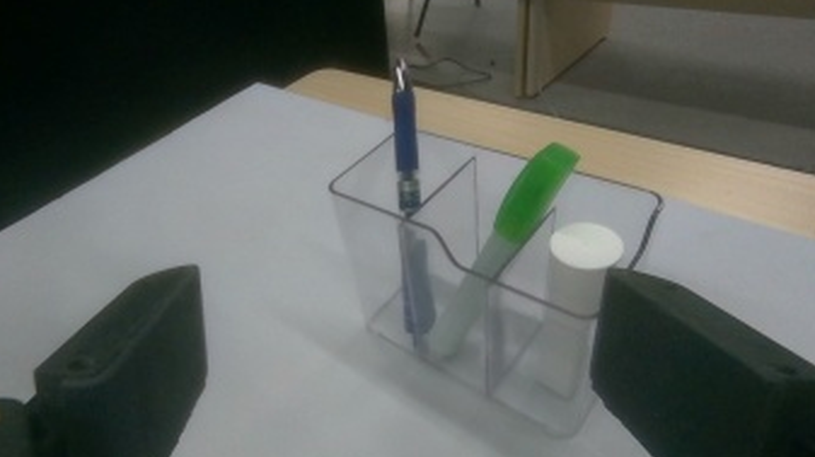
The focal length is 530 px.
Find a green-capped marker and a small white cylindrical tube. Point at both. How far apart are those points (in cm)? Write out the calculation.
Green-capped marker: at (540, 180), depth: about 21.1 cm
Small white cylindrical tube: at (586, 245), depth: about 20.5 cm
Difference in the image plane: about 3.1 cm
Depth difference = 21.1 - 20.5 = 0.6 cm
Straight-line distance = sqrt(difference in the image plane^2 + depth difference^2) = sqrt(3.1^2 + 0.6^2) = 3.2 cm
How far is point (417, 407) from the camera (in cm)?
26.8
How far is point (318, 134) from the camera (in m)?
0.49
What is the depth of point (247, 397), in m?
0.29
